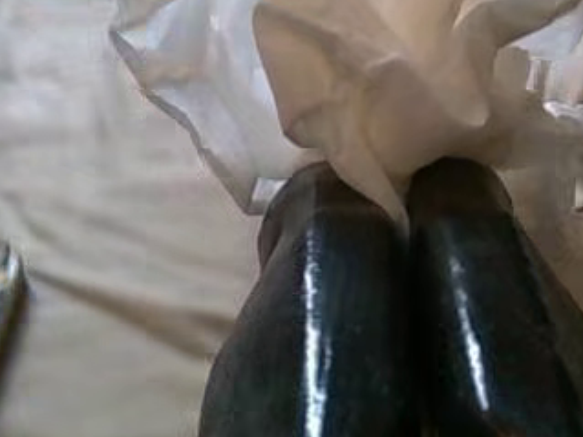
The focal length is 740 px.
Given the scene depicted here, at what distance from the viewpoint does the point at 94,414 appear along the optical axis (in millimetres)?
286

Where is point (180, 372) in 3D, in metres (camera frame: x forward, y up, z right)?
(0.298, -0.060, -0.042)

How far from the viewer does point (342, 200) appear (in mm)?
72

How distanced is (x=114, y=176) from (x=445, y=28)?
1.044 ft

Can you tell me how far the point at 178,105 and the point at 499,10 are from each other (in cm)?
4.4

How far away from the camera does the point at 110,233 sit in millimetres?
354

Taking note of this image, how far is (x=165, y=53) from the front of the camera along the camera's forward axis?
0.330 ft

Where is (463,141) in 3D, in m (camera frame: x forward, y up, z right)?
(0.082, 0.009, 0.019)

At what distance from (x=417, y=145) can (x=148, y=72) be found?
4.2 centimetres

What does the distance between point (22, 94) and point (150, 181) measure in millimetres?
112

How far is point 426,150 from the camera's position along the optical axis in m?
0.08

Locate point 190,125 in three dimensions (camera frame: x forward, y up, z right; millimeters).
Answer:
(99, 12, -13)

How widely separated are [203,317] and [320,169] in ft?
0.80

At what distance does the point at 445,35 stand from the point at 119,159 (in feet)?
1.07

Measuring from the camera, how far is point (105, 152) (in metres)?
0.40

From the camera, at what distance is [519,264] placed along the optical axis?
2.51 inches

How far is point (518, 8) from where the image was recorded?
85mm

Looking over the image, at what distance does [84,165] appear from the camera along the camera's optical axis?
389 mm
